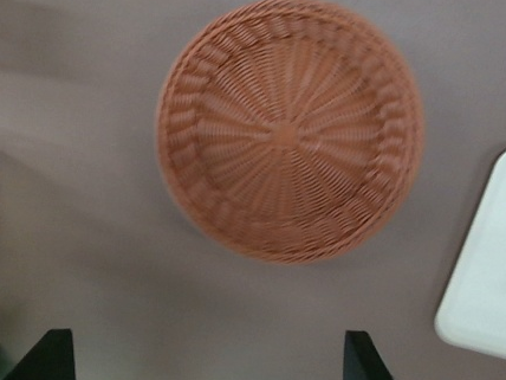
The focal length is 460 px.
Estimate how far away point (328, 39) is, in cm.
50.1
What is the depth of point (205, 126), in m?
0.557
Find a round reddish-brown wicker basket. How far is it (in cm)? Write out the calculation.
Pixel: (289, 115)
Opposite edges: (157, 130), (422, 130)
Size in the image = 422 − 157 = 265 px
Physical size ≈ 29.0 cm
Depth = focal length × physical size ÷ size in the image = 460 × 29.0 ÷ 265 = 50.3 cm
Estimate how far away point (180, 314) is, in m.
0.640
